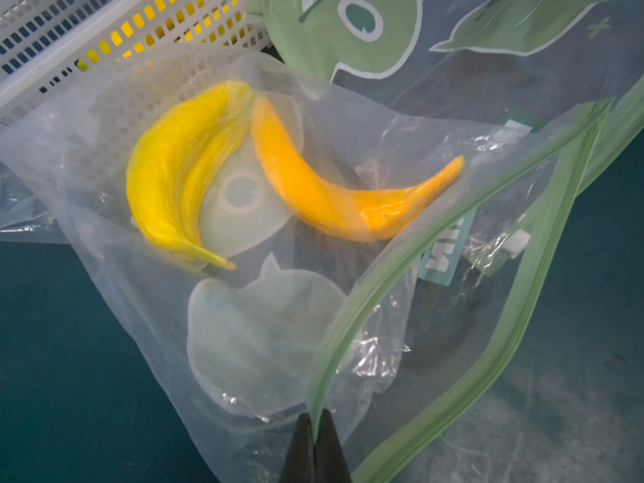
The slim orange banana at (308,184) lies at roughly 18 cm from the camera.
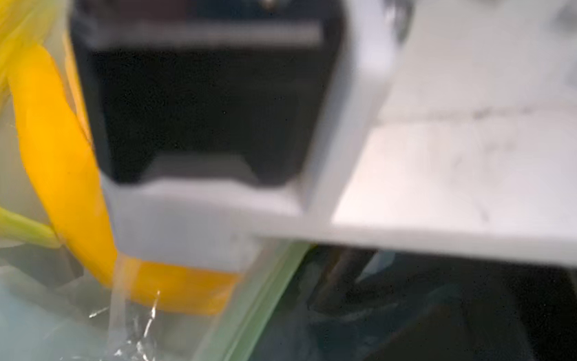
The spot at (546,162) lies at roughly 7 cm from the camera.
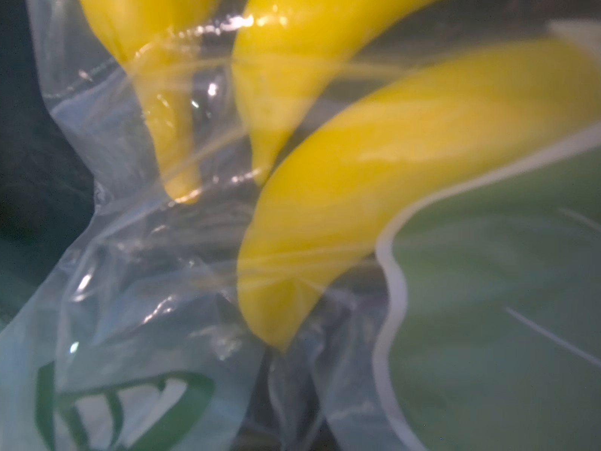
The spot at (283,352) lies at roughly 11 cm from the camera.
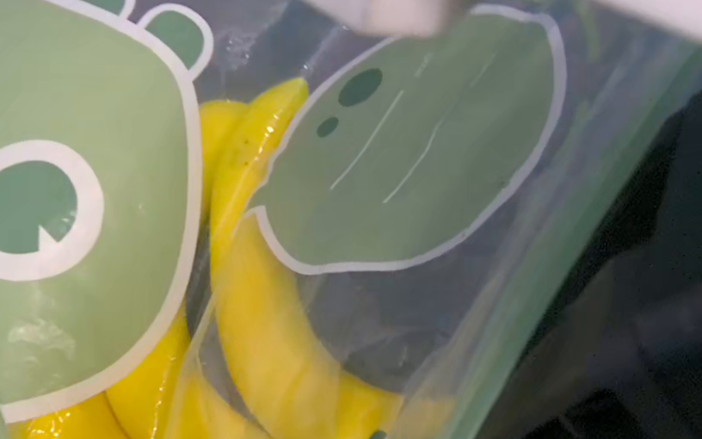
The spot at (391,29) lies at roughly 7 cm from the camera.
